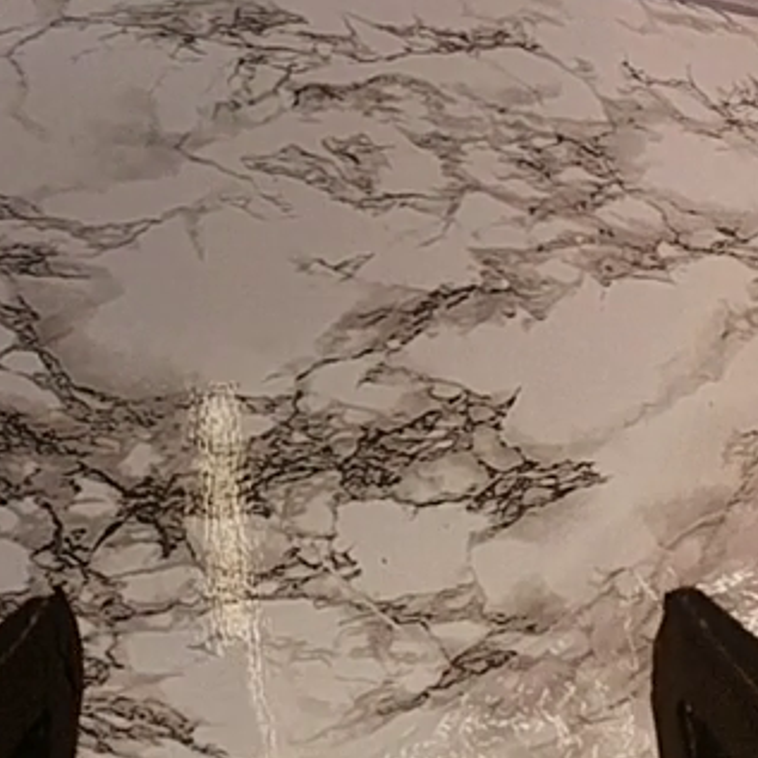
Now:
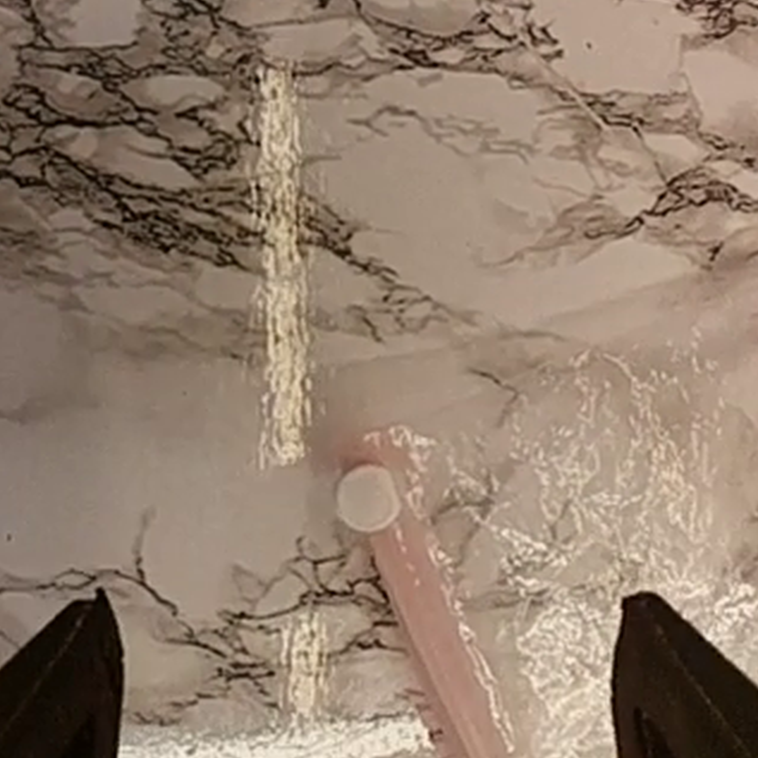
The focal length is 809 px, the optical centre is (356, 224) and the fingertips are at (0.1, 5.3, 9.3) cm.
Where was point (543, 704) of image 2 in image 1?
out of view
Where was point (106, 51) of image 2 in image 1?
[6, 596]
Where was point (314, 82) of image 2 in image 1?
[161, 618]
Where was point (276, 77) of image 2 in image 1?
[132, 616]
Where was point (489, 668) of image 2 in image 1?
out of view
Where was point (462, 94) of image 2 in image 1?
[276, 618]
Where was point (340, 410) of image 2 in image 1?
out of view
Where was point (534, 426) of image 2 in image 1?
out of view
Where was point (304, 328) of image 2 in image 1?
out of view
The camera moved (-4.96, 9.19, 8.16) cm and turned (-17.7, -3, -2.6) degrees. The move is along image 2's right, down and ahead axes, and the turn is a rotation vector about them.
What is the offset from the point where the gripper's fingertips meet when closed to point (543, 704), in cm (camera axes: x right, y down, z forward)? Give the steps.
Match in image 1: out of view, so can't triangulate
Depth by eye ≈ 19.9 cm
Right of the camera ≈ 5.4 cm
Down from the camera ≈ 13.7 cm
Offset = (right, down, depth) - fingertips = (5.4, 13.7, 19.9) - (0.1, 5.3, 9.3) = (5.3, 8.4, 10.6) cm
Is that point where the fingertips would close? no
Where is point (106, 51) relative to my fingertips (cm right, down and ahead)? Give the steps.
Match in image 1: (6, 596)
Lens distortion: too large to triangulate
Depth by eye ≈ 20.8 cm
Right of the camera ≈ -6.8 cm
Down from the camera ≈ -4.7 cm
Offset = (right, down, depth) - fingertips = (-6.8, -4.7, 20.8) - (0.1, 5.3, 9.3) = (-6.9, -10.0, 11.5) cm
Is that point where the fingertips would close? no
